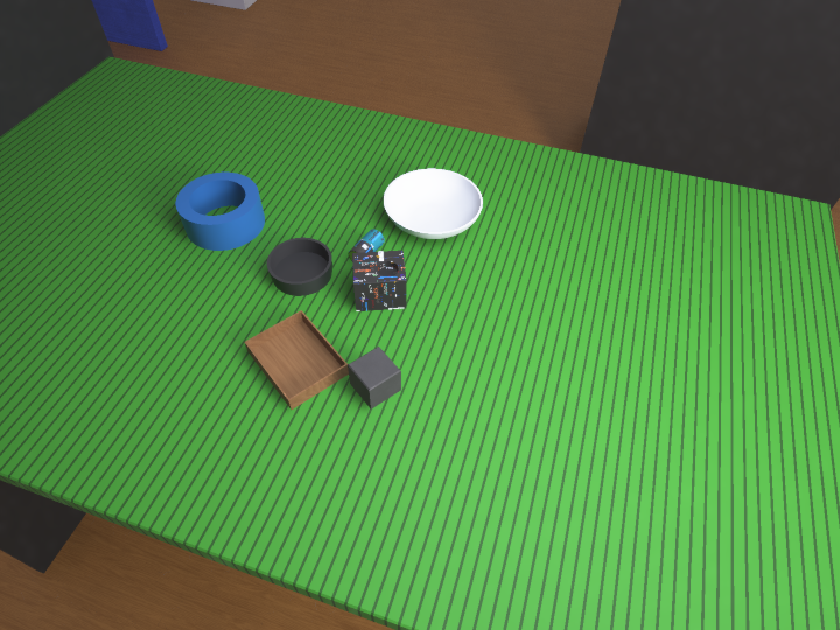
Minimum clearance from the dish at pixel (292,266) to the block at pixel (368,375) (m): 0.143
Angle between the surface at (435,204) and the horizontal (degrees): 2
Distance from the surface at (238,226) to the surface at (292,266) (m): 0.092
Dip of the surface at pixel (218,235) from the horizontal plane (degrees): 90
